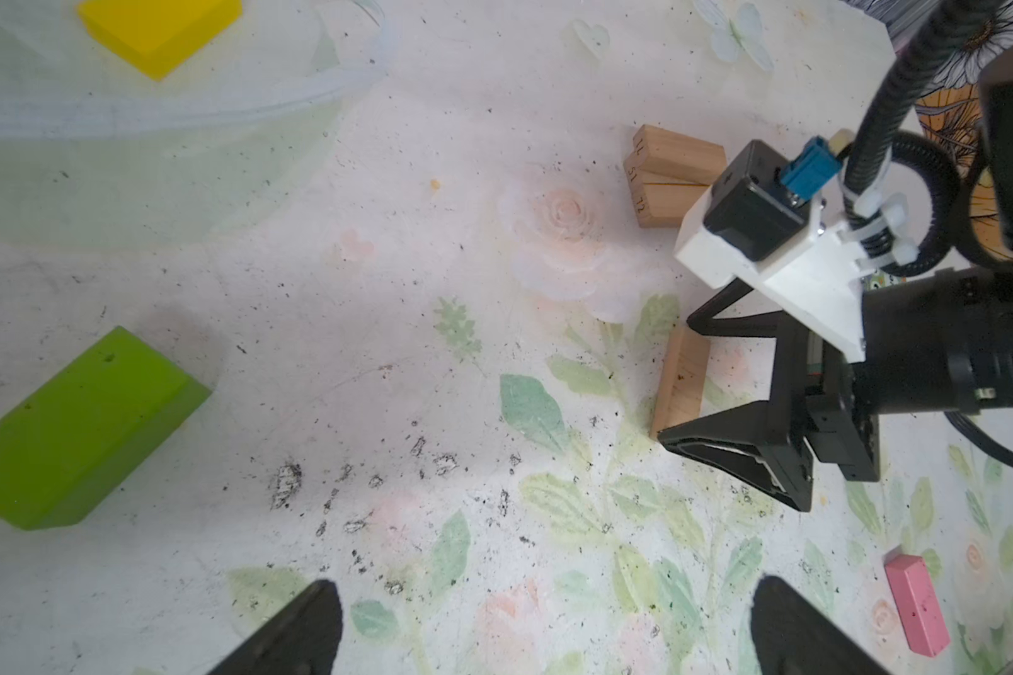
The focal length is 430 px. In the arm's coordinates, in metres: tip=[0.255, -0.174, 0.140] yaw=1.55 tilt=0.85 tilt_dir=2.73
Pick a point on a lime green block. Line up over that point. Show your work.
Lime green block: at (77, 425)
Going straight down, the gripper lands at: (439, 553)
Error right in the image: about -0.129 m
Error up in the image: about 0.045 m
Image right, in the arm's axes = (cos(yaw), sin(yaw)) = (cos(1.55), sin(1.55)) = (0.021, 1.000)
Image up, in the arm's axes = (-sin(yaw), cos(yaw)) = (-1.000, 0.021)
Move = error right * image right + error up * image up = -0.129 * (0.021, 1.000) + 0.045 * (-1.000, 0.021) = (-0.048, -0.128) m
Target = tip + move = (0.255, -0.174) + (-0.048, -0.128) = (0.207, -0.302) m
Length of the move = sqrt((-0.048)^2 + (-0.128)^2) = 0.137 m
Lined up before moving (within 0.02 m)? 0.137 >= 0.02, so no
